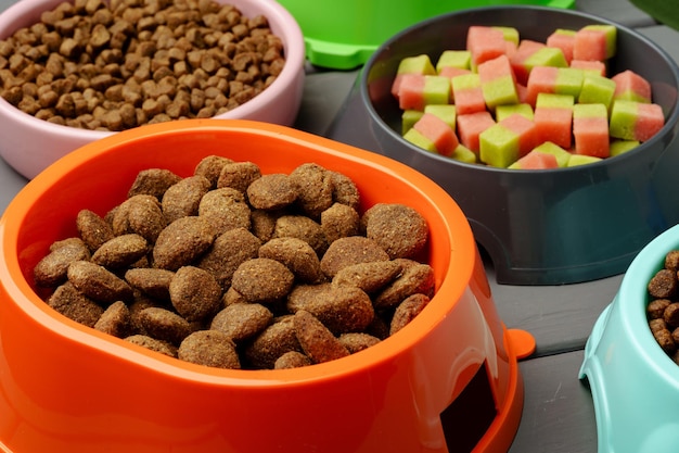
Query: Check whether the distance from the camera to the brown kibble piece at (333,305) is below 80cm.
(a) No
(b) Yes
Result: b
Query: Check whether the distance from the camera to the pink food cube at (591,130) is below 20cm.
(a) Yes
(b) No
Result: b
Query: Check whether the distance from the camera to the green food cube at (498,147) is below 20cm.
(a) No
(b) Yes
Result: a
Query: Check whether the distance from the camera to the point at (141,297) is below 20cm.
(a) Yes
(b) No
Result: b
